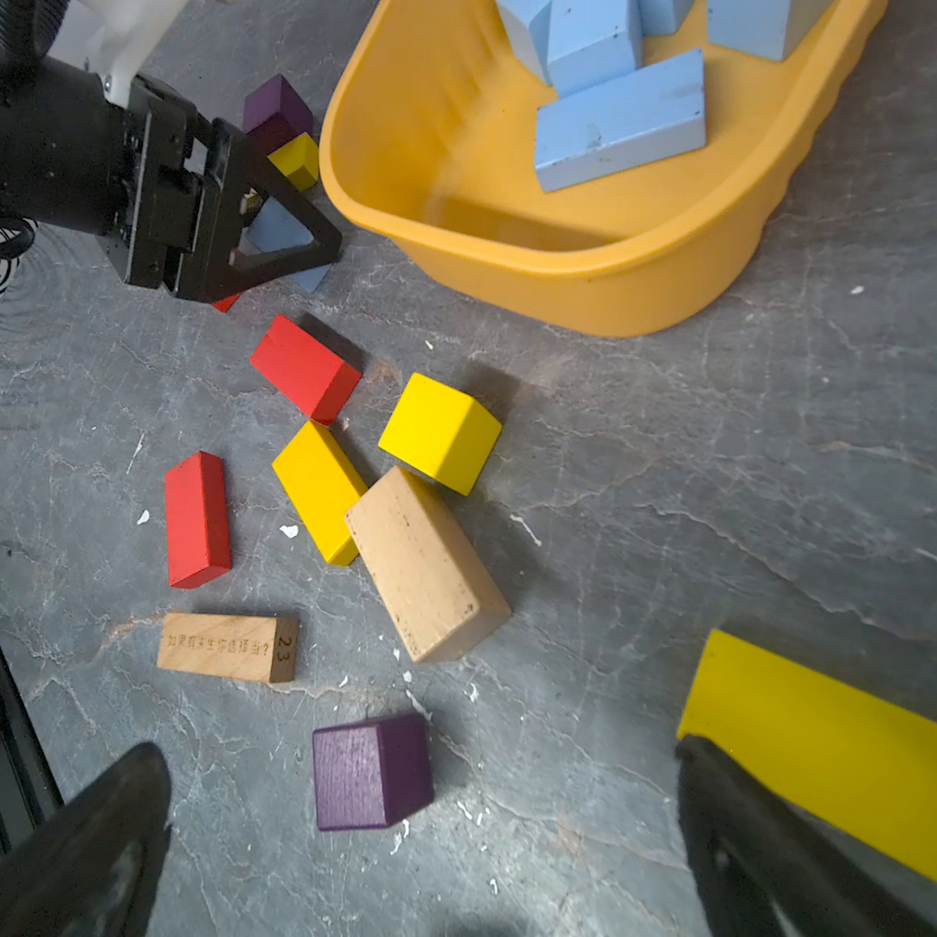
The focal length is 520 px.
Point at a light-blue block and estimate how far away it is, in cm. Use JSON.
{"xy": [632, 122], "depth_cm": 19.2}
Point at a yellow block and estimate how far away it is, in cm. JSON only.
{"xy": [897, 778], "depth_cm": 12.0}
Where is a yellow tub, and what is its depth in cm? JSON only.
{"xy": [611, 255], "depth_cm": 13.2}
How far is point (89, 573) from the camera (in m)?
0.323
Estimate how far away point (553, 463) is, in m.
0.194
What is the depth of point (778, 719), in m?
0.132
